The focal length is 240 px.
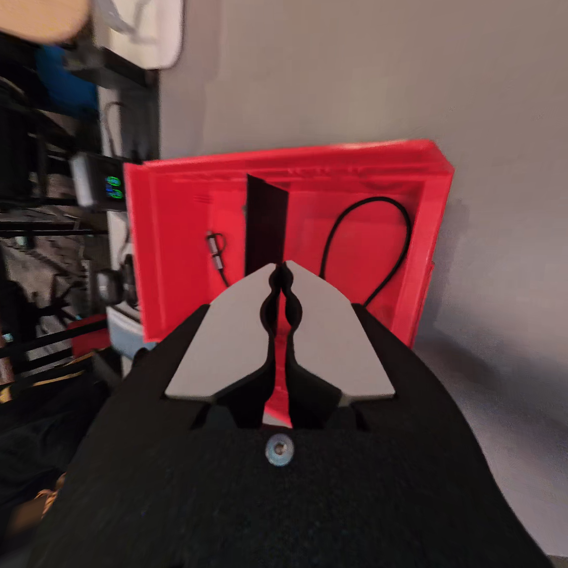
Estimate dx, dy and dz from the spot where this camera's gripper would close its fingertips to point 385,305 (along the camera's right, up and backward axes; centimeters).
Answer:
(10.4, -3.1, -9.8)

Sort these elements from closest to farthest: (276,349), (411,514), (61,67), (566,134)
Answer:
(411,514) < (566,134) < (276,349) < (61,67)

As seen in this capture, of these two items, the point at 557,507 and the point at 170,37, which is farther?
the point at 170,37

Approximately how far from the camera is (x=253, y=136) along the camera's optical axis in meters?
0.281

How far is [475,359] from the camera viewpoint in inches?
8.32

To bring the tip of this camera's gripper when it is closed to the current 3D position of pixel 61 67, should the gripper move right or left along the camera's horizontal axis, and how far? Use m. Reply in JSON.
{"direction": "left", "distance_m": 1.270}

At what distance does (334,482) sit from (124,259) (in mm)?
567

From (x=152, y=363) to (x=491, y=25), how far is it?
291 mm

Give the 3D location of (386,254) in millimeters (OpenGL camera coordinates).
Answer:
(100, 29, -231)

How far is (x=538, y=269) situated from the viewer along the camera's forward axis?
179mm

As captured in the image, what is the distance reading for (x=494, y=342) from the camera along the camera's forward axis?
7.96 inches

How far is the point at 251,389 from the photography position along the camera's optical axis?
0.222ft

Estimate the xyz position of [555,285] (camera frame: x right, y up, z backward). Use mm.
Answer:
(201, -1, -176)

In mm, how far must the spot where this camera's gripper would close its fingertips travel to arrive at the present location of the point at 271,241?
121

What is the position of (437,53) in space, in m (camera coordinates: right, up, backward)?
(0.118, 0.177, -0.184)

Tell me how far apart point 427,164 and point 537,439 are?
9.63 inches

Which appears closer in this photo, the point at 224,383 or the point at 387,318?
the point at 224,383

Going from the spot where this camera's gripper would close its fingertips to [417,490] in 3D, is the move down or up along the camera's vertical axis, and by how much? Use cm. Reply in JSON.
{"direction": "down", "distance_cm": 4.8}

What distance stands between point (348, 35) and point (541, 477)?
1.372ft

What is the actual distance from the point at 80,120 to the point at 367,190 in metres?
2.363

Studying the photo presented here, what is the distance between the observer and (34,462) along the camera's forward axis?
66.6cm

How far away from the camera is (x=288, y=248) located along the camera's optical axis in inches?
11.22

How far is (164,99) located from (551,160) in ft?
1.439

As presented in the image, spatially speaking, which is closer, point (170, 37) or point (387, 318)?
point (387, 318)

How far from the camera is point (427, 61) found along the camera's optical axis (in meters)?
0.188

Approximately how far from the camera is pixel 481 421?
219 millimetres

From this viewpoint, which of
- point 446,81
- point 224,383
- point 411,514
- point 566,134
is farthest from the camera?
point 446,81
